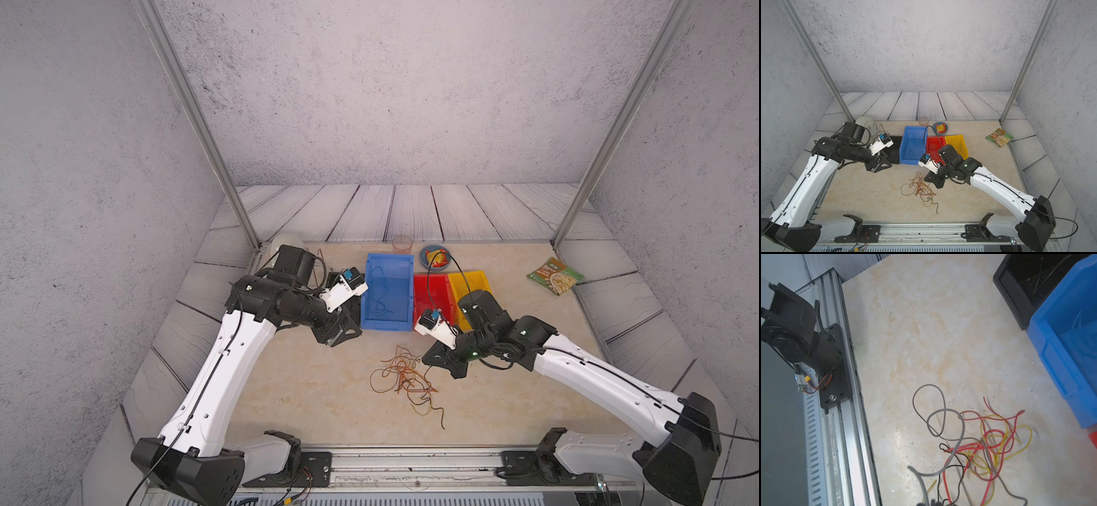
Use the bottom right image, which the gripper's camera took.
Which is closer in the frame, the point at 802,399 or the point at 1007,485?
the point at 1007,485

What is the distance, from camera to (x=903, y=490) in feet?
0.885

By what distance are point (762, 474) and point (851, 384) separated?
24.8 centimetres

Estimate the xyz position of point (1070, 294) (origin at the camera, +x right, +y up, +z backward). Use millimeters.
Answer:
(170, 94, -231)

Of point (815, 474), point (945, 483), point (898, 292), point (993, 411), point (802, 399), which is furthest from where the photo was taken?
point (898, 292)

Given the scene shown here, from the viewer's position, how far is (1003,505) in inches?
8.90

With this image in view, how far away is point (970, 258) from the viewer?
430mm

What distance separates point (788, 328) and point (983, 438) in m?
0.332

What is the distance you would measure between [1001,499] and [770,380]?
560 mm

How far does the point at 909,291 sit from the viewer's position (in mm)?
444

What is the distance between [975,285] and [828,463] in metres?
0.434

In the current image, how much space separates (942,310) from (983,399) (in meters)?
0.199

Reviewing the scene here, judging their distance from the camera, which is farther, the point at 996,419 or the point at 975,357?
the point at 975,357

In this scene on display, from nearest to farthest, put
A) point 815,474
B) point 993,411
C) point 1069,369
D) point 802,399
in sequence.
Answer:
point 1069,369
point 993,411
point 815,474
point 802,399

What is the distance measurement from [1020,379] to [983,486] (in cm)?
16.2

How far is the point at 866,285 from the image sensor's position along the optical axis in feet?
1.636

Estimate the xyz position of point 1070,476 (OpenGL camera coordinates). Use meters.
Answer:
(0.183, -0.116, -0.220)

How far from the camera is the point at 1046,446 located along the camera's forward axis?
0.242 metres

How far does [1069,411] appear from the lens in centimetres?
25.0

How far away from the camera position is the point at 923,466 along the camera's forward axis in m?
0.276

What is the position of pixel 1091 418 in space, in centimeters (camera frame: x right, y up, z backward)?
(18.0, -4.1, -19.7)

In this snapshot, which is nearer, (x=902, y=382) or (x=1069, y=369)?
(x=1069, y=369)

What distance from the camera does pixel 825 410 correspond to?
373 millimetres
